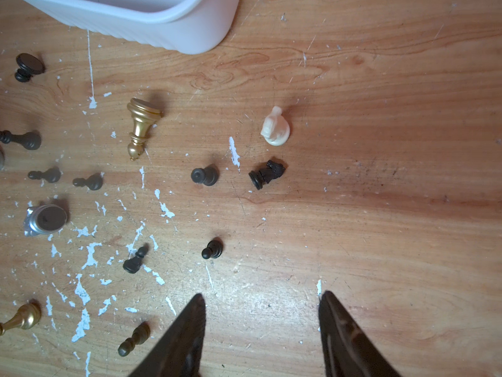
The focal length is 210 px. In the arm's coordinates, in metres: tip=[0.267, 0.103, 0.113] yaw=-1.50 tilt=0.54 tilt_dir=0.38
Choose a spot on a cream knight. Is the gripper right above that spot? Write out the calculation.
Cream knight: at (274, 128)
Where the gripper would land: (285, 248)
Error right in the picture: about -0.006 m
Error up in the picture: about 0.096 m
Picture right, in the arm's axes = (cos(yaw), sin(yaw)) = (cos(-1.50), sin(-1.50)) = (0.071, -0.997)
Picture up, in the arm's axes = (-sin(yaw), cos(yaw)) = (0.997, 0.071)
Move = error right * picture right + error up * picture up = -0.006 * (0.071, -0.997) + 0.096 * (0.997, 0.071) = (0.095, 0.013) m
New position = tip + move = (0.267, 0.103) + (0.095, 0.013) = (0.362, 0.116) m
Distance to move = sqrt(0.095^2 + 0.013^2) = 0.096 m
Lined up (within 0.02 m)? 0.096 >= 0.02, so no
